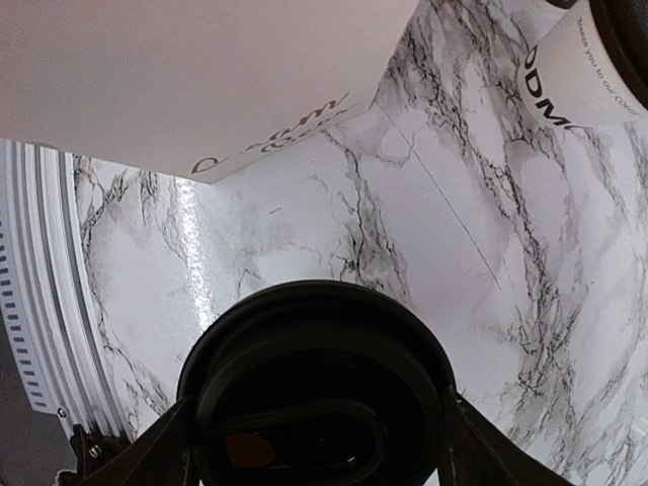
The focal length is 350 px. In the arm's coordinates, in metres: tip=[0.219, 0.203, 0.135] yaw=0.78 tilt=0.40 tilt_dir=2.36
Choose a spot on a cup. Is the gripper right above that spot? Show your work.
Cup: at (583, 76)
Where the gripper would land: (319, 417)
Error right in the picture ≈ 0.141 m
Error up in the picture ≈ 0.134 m
Picture right, in the arm's axes = (cos(yaw), sin(yaw)) = (cos(0.78), sin(0.78)) = (0.711, 0.703)
Picture up, in the arm's axes = (-sin(yaw), cos(yaw)) = (-0.703, 0.711)
Move = error right × picture right + error up × picture up = 0.141 × (0.711, 0.703) + 0.134 × (-0.703, 0.711) = (0.006, 0.194) m
Goal = tip + move = (0.219, 0.203) + (0.006, 0.194) = (0.225, 0.397) m
Distance to move = √(0.006² + 0.194²) = 0.194 m
Lined up (within 0.02 m)? 0.194 ≥ 0.02, so no
